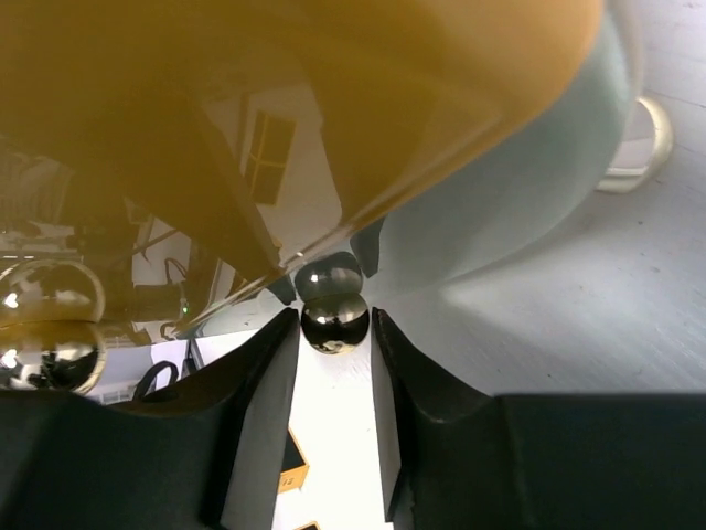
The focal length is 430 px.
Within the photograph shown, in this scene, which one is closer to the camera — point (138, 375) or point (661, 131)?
point (661, 131)

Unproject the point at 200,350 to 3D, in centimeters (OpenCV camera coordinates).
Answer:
(-18.0, 9.3, 50.6)

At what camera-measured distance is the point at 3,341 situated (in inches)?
3.57

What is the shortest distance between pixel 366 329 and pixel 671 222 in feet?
0.298

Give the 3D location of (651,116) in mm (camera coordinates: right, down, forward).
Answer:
(80, -42, 115)

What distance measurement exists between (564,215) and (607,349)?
0.138 feet

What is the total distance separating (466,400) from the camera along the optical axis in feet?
0.239

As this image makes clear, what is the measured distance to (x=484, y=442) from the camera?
37 millimetres

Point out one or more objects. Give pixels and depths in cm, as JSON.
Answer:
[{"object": "metal knob", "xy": [334, 318], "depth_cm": 13.7}]

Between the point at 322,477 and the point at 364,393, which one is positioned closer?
the point at 364,393

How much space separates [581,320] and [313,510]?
227 mm

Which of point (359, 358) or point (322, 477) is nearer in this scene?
point (359, 358)

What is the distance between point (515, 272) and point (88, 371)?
131 millimetres

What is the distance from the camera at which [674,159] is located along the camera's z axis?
0.364ft

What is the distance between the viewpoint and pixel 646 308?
11.7 centimetres

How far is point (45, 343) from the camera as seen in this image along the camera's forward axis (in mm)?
92

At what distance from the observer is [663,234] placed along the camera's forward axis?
11.3cm

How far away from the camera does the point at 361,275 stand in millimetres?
145
